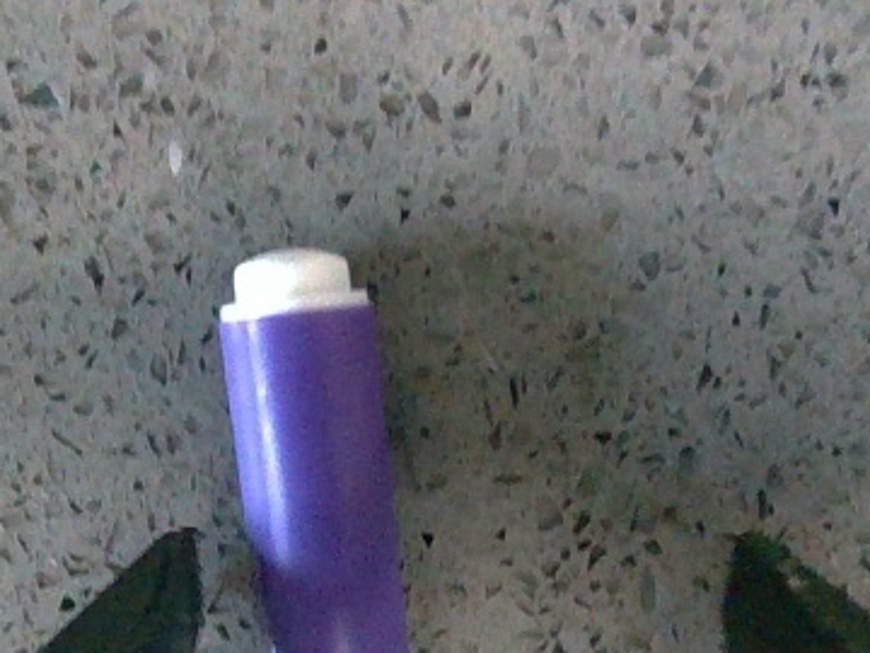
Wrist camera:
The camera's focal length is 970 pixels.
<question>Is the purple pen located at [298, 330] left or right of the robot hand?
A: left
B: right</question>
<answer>A: left</answer>
